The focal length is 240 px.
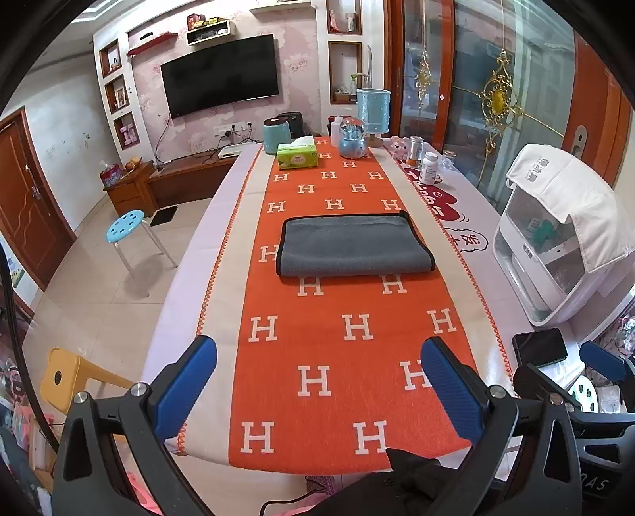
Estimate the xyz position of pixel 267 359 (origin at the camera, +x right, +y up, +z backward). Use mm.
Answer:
(-73, -136, -342)

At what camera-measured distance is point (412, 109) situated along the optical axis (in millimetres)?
1201

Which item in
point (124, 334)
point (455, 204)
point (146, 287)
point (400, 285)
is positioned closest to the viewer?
point (400, 285)

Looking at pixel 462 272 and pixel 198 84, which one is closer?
pixel 462 272

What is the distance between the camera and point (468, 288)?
410mm

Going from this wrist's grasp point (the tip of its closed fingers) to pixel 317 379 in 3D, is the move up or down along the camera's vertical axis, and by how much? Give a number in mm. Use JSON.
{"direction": "down", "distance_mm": 121}

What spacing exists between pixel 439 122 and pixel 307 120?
1.520 meters

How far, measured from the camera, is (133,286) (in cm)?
146.6

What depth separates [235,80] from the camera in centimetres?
160.9

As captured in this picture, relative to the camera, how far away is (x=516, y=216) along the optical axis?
0.369m

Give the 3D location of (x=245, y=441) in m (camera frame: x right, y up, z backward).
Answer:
(-0.095, -0.231, -0.256)

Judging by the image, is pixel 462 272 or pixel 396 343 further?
pixel 462 272

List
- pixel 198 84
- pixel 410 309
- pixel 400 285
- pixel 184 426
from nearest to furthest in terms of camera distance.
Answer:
1. pixel 184 426
2. pixel 410 309
3. pixel 400 285
4. pixel 198 84

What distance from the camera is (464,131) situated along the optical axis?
726 millimetres

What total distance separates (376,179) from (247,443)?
737mm

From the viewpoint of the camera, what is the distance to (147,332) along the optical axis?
1.224m

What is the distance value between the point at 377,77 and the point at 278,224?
191.1 centimetres

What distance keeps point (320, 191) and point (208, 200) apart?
1866mm

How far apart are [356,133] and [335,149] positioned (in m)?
0.143

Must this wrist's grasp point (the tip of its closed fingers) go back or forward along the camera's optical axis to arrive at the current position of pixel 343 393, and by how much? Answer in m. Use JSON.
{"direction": "forward", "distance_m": 0.173}

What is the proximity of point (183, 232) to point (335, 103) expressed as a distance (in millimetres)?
1748

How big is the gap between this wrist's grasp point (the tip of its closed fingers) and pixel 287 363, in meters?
0.236

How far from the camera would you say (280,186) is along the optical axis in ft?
2.283

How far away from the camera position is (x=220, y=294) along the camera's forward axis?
431mm

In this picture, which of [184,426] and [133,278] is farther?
[133,278]

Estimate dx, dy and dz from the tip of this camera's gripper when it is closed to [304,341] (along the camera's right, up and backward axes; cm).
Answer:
(-1.8, -7.7, -23.2)

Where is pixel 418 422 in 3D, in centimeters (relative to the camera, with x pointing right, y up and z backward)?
(14.0, -20.9, -26.3)
